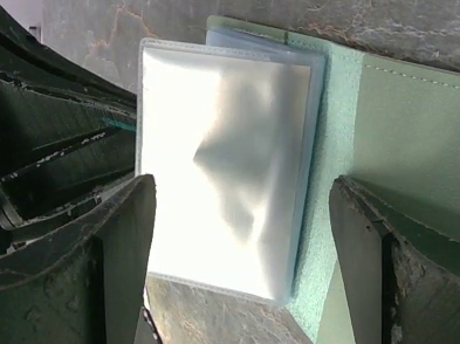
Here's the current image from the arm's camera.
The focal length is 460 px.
[INFO] tool tip to the card holder at (x=439, y=142) (meters): 0.062
